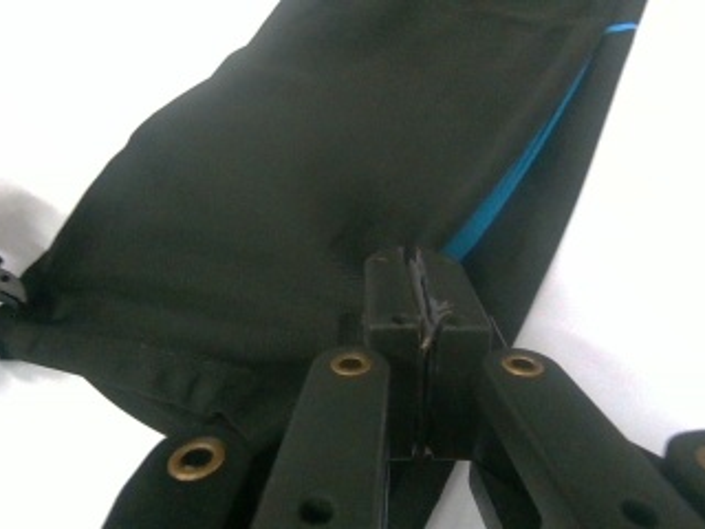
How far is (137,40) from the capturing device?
302 mm

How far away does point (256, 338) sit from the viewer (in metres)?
0.174

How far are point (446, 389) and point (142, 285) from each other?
160 millimetres

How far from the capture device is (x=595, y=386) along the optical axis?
145mm

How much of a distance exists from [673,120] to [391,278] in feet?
0.514

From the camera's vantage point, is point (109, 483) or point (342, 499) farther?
point (109, 483)

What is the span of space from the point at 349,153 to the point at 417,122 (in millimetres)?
32

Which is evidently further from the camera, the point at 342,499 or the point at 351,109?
the point at 351,109

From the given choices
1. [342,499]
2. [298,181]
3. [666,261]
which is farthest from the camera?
[298,181]

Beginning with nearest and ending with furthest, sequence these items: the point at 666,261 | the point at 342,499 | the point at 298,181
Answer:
the point at 342,499, the point at 666,261, the point at 298,181

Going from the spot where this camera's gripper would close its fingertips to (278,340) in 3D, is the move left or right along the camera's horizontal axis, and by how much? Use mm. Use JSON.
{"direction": "left", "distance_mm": 37}

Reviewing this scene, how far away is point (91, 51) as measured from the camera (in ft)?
1.015

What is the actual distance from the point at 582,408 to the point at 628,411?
98 millimetres

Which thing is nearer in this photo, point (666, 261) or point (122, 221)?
point (666, 261)

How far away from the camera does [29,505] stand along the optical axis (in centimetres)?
17.5

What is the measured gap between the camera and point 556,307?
0.159m

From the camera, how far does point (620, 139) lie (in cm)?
18.3

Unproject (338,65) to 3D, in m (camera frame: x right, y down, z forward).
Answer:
(-0.007, -0.096, 0.230)

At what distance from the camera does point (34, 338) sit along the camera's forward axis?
0.202 metres

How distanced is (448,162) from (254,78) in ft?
0.372

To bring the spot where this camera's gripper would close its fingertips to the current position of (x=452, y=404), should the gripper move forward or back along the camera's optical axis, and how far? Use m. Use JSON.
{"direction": "back", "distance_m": 0.032}

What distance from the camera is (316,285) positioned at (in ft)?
0.591

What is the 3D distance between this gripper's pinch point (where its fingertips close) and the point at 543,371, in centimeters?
4.7

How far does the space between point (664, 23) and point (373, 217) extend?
0.156m

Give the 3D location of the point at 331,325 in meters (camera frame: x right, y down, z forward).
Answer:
(-0.007, 0.021, 0.170)

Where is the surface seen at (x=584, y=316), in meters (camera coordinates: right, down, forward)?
(0.077, 0.017, 0.156)

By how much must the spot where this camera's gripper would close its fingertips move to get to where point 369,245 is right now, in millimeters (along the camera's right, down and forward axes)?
(-4, -14, 71)
